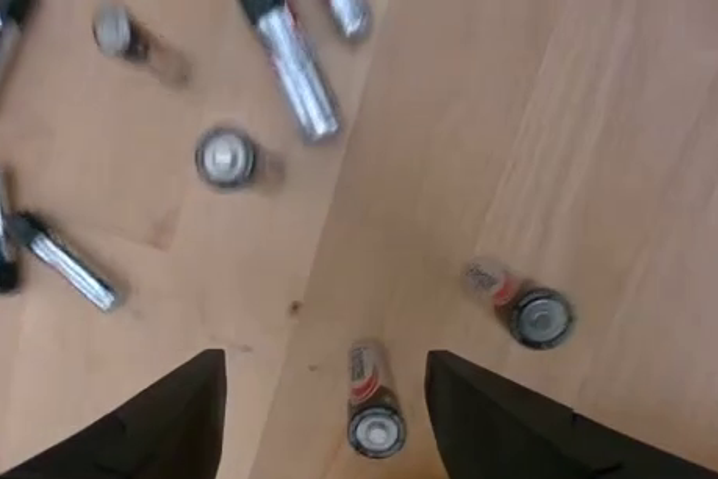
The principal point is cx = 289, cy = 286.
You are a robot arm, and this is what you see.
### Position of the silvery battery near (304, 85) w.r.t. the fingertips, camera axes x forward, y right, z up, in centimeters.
3.4, -0.6, 7.6

